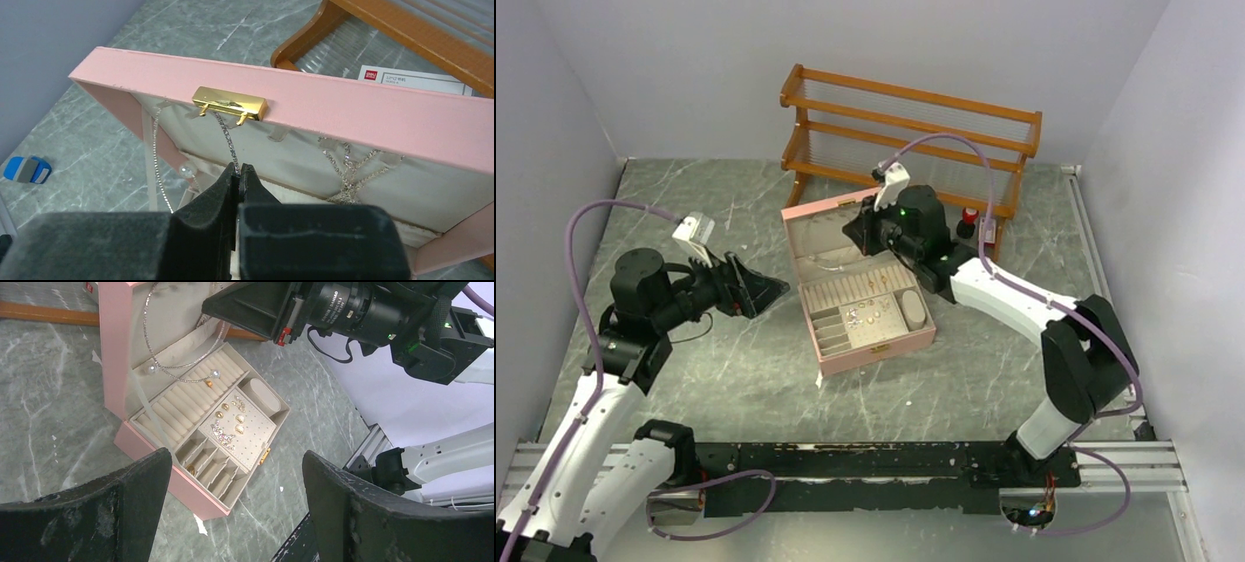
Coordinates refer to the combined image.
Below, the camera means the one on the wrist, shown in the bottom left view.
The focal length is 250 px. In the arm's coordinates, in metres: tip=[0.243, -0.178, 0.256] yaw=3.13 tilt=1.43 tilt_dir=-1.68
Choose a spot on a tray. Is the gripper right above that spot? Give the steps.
Tray: pixel (174, 407)
Spot straight below the gripper: (138, 512)
Offset right in the picture: about 0.006 m
Offset up in the picture: about 0.129 m
Picture right, in the arm's axes = (cos(yaw), sin(yaw)) = (cos(3.13), sin(3.13)) = (-1.000, 0.012)
Picture up, in the arm's axes = (-sin(yaw), cos(yaw)) = (-0.012, -1.000)
Move = offset right * picture right + offset up * picture up = 0.006 * (-1.000, 0.012) + 0.129 * (-0.012, -1.000) = (-0.008, -0.129) m
Target = tip + move = (0.243, -0.178) + (-0.008, -0.129) = (0.235, -0.307) m
Length of the move = sqrt((-0.008)^2 + (-0.129)^2) = 0.129 m
Lined up (within 0.02 m)? 0.129 >= 0.02, so no
